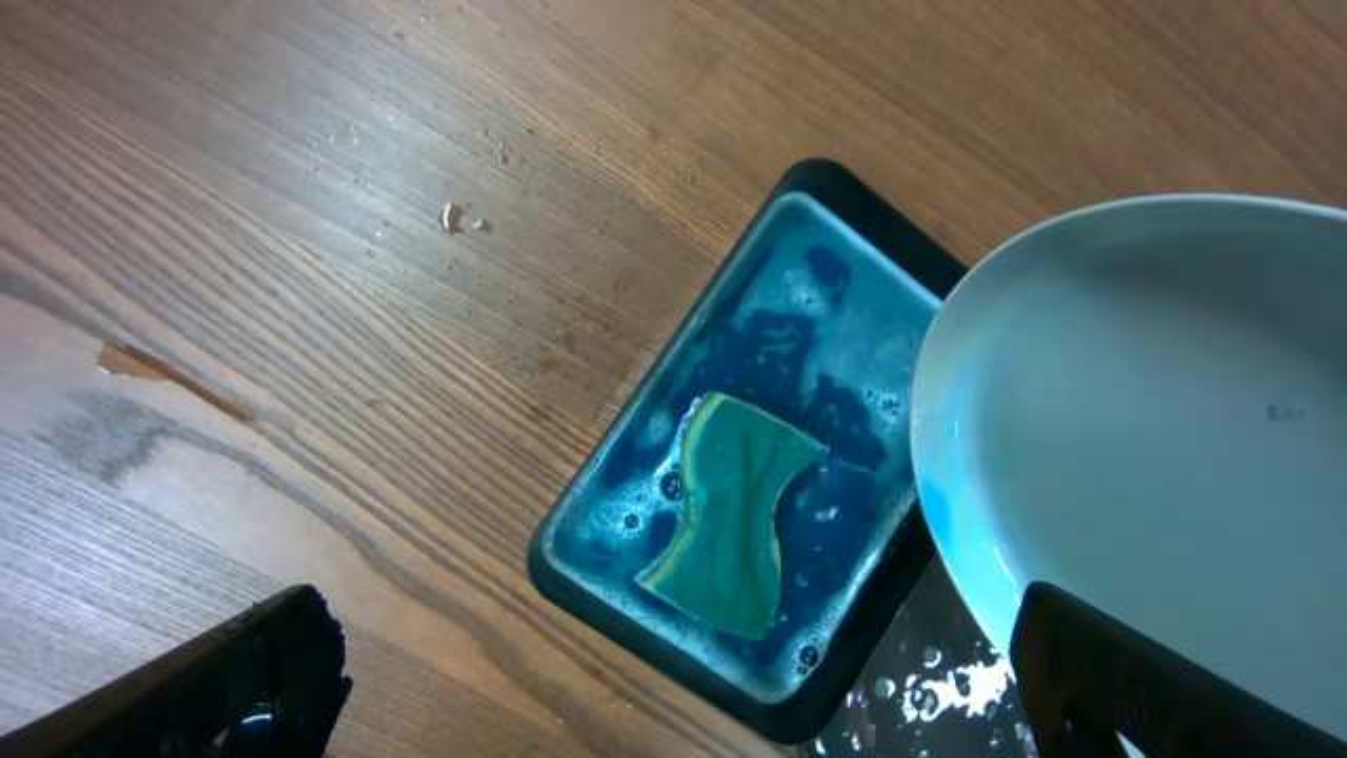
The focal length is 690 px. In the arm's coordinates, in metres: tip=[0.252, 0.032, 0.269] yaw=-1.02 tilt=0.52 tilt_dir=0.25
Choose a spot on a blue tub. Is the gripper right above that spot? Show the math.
Blue tub: pixel (632, 453)
Where the gripper would land: (584, 459)
Offset right in the image ≈ 0.026 m
Offset up in the image ≈ 0.004 m
Image right, in the arm's axes = (cos(yaw), sin(yaw)) = (cos(-1.02), sin(-1.02)) = (0.523, -0.852)
Image up, in the arm's axes = (-sin(yaw), cos(yaw)) = (0.852, 0.523)
Move = offset right × image right + offset up × image up = 0.026 × (0.523, -0.852) + 0.004 × (0.852, 0.523) = (0.017, -0.020) m
Goal = tip + move = (0.252, 0.032) + (0.017, -0.020) = (0.269, 0.012) m
Length of the move = √(0.017² + (-0.020)²) = 0.026 m
Lined up (within 0.02 m)? 0.026 ≥ 0.02, so no
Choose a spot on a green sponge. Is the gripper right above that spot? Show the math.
Green sponge: pixel (733, 516)
Where the gripper would land: (584, 459)
Offset right in the image ≈ 0.081 m
Offset up in the image ≈ -0.030 m
Image right, in the arm's axes = (cos(yaw), sin(yaw)) = (cos(-1.02), sin(-1.02)) = (0.523, -0.852)
Image up, in the arm's axes = (-sin(yaw), cos(yaw)) = (0.852, 0.523)
Move = offset right × image right + offset up × image up = 0.081 × (0.523, -0.852) + (-0.030) × (0.852, 0.523) = (0.017, -0.085) m
Goal = tip + move = (0.252, 0.032) + (0.017, -0.085) = (0.269, -0.053) m
Length of the move = √(0.017² + (-0.085)²) = 0.087 m
Lined up (within 0.02 m)? 0.087 ≥ 0.02, so no
